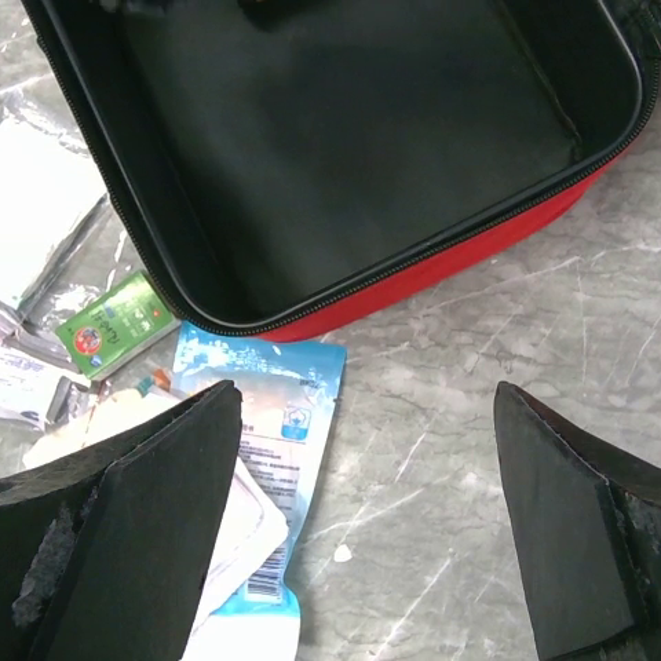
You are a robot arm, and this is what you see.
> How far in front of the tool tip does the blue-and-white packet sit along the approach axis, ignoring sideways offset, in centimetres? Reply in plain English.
Still 8.6 cm.
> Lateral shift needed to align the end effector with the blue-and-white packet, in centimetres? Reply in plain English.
About 5.0 cm to the left, I think.
